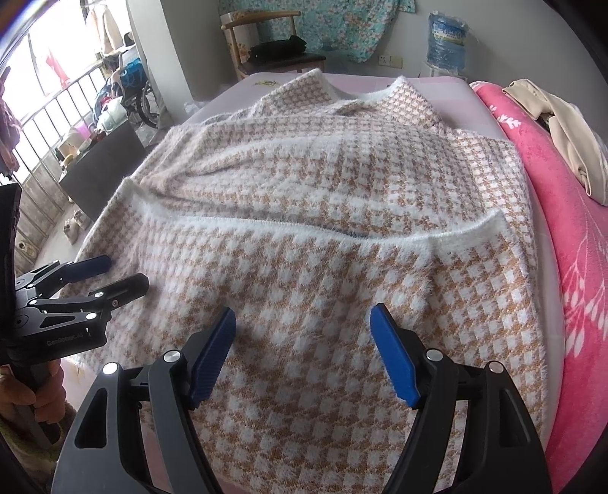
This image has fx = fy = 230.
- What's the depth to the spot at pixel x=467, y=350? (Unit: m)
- 0.101 m
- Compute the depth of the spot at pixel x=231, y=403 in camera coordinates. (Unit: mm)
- 99 mm
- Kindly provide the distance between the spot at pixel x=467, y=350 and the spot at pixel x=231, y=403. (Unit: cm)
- 13.4 cm
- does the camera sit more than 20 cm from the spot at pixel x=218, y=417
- no
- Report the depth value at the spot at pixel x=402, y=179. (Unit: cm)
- 17.0 cm
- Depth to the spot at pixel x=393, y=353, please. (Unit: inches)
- 3.2 in
